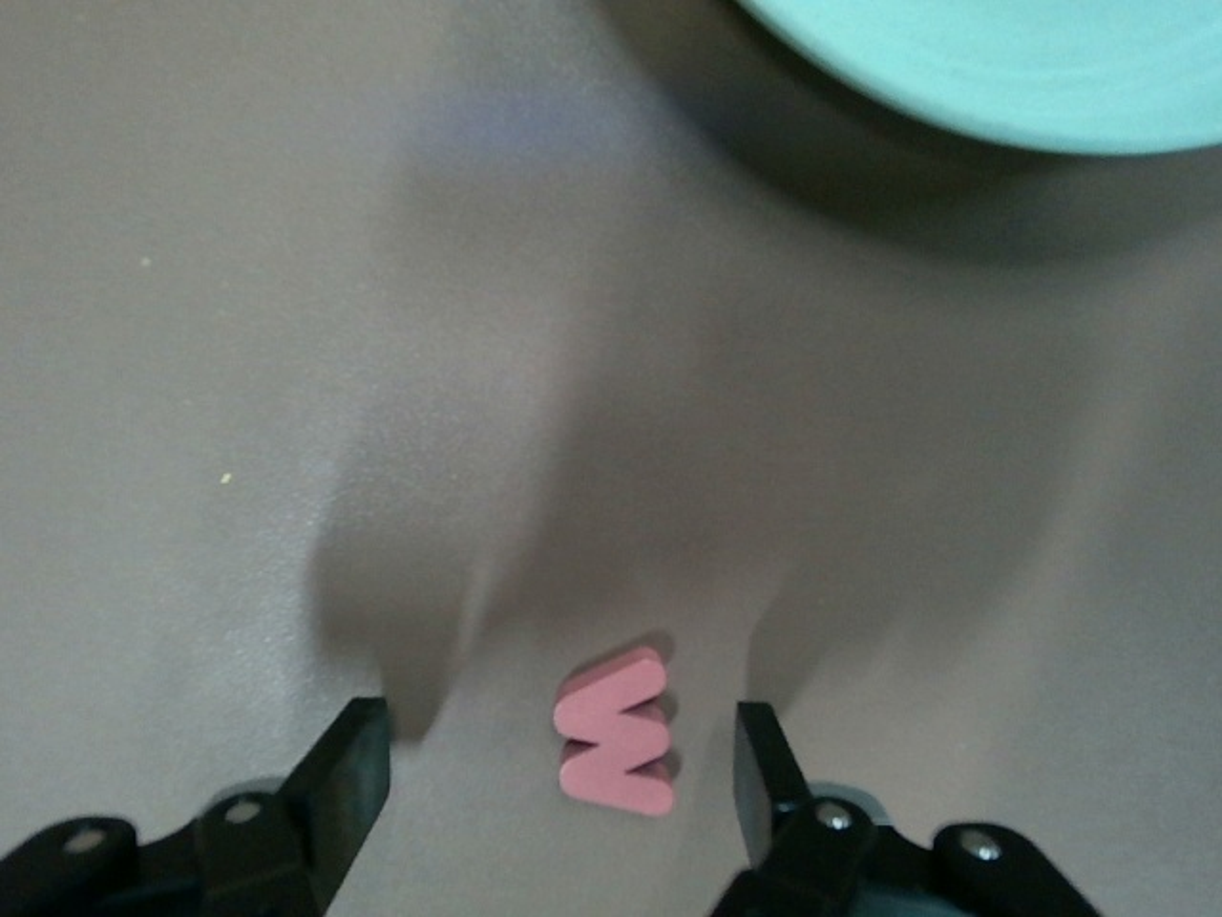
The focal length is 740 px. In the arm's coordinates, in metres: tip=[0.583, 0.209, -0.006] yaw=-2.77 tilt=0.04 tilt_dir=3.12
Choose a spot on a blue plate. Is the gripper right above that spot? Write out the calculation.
Blue plate: at (1110, 77)
Going straight down, the gripper lands at: (567, 730)
Gap right in the picture ≈ 0.104 m
Gap up in the picture ≈ 0.132 m
Picture right, in the arm's axes = (cos(yaw), sin(yaw)) = (cos(-2.77), sin(-2.77)) = (-0.932, -0.363)
Picture up, in the arm's axes = (-sin(yaw), cos(yaw)) = (0.363, -0.932)
Move = gap right * picture right + gap up * picture up = 0.104 * (-0.932, -0.363) + 0.132 * (0.363, -0.932) = (-0.049, -0.161) m
Goal = tip + move = (0.583, 0.209) + (-0.049, -0.161) = (0.534, 0.048) m
Length of the move = sqrt((-0.049)^2 + (-0.161)^2) = 0.168 m
Lined up (within 0.02 m)? 0.168 >= 0.02, so no
